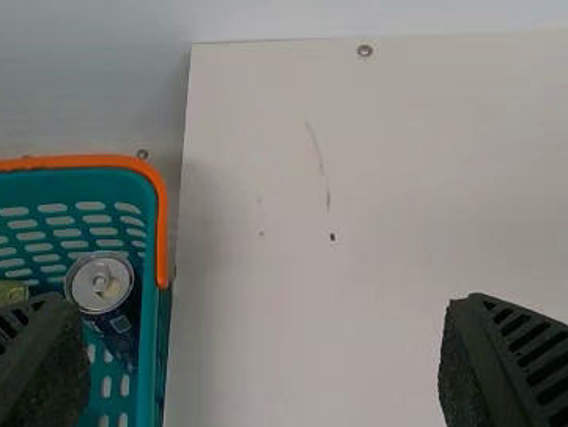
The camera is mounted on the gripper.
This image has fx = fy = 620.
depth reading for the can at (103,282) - 0.48m.
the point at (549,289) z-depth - 0.47m.
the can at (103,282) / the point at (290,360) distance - 0.16m.
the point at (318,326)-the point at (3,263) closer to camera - The point at (318,326).
